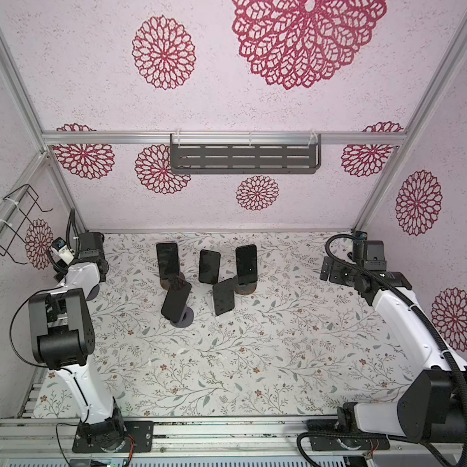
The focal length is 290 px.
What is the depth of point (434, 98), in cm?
84.3
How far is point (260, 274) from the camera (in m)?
1.099
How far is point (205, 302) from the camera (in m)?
1.017
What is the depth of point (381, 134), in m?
0.959
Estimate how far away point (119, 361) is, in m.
0.885
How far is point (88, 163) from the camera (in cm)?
103.5
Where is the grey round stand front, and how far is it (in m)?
(187, 316), 0.984 m
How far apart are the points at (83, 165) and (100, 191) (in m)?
0.113
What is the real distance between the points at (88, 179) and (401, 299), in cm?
104.1
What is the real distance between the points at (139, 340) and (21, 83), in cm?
82.6
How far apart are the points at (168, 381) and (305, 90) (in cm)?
94.7
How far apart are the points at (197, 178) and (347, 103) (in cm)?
54.2
